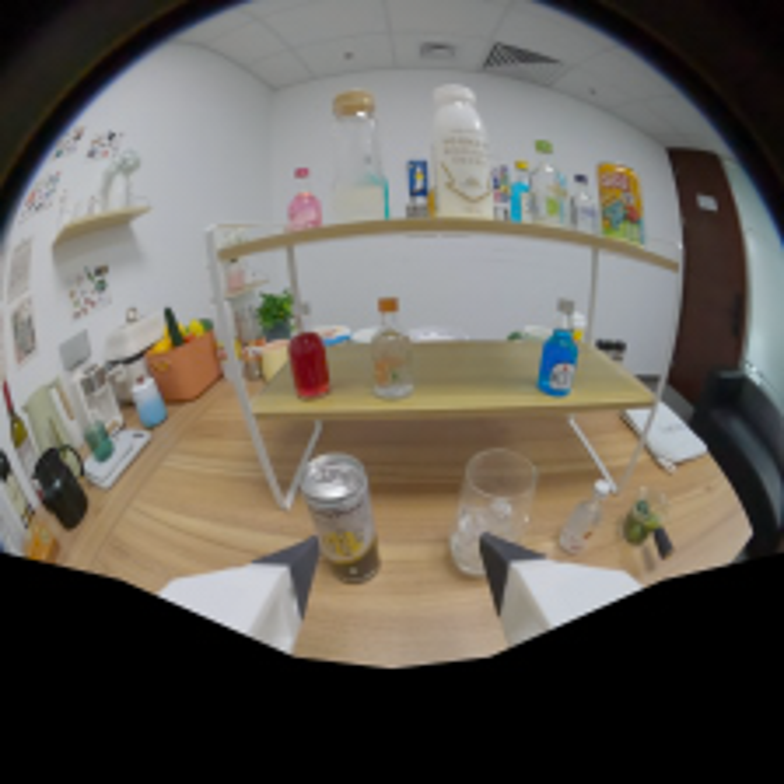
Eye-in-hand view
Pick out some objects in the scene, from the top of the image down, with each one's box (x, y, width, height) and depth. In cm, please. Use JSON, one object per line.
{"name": "white bottle", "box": [434, 84, 60, 136], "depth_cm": 20.1}
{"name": "clear bottle with orange cap", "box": [332, 91, 56, 133], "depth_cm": 20.5}
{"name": "small clear bottle", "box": [532, 140, 28, 88], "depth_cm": 19.6}
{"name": "small clear bottle", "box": [511, 161, 21, 63], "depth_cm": 28.4}
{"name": "small clear bottle", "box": [287, 168, 35, 63], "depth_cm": 30.7}
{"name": "small clear bottle", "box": [570, 175, 28, 59], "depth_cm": 27.2}
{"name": "two-tier shelf rack", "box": [206, 217, 476, 291], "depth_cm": 33.6}
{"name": "small clear bottle", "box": [371, 298, 42, 101], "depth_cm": 27.8}
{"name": "blue bottle", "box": [539, 301, 39, 95], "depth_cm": 26.8}
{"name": "red bottle", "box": [287, 332, 42, 67], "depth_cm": 28.7}
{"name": "orange basket", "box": [144, 332, 76, 70], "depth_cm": 64.1}
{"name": "clear drinking glass", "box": [452, 448, 87, 130], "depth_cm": 28.2}
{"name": "silver beverage can", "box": [301, 455, 81, 126], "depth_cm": 22.1}
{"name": "white bottle", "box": [560, 480, 49, 73], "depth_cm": 25.5}

